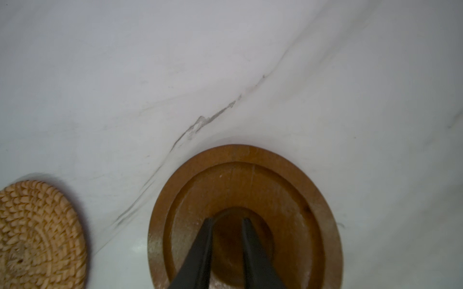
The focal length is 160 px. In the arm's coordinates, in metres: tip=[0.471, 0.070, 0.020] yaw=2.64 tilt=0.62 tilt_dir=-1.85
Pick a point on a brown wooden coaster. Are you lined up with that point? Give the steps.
Brown wooden coaster: pixel (245, 185)
Going straight down, the gripper lands at: (227, 230)
Gap right in the image ~ 0.011 m
Gap up in the image ~ 0.025 m
Image right, in the arm's axes = (cos(yaw), sin(yaw)) = (cos(2.64), sin(2.64)) = (-0.877, 0.481)
Image up, in the arm's axes = (-sin(yaw), cos(yaw)) = (-0.481, -0.877)
Move = gap right * image right + gap up * image up = 0.011 * (-0.877, 0.481) + 0.025 * (-0.481, -0.877) = (-0.022, -0.017) m
Goal = tip + move = (0.471, 0.070) + (-0.022, -0.017) = (0.449, 0.053) m
Distance to move = sqrt((-0.022)**2 + (-0.017)**2) = 0.028 m
Lined up (within 0.02 m)? 0.028 >= 0.02, so no
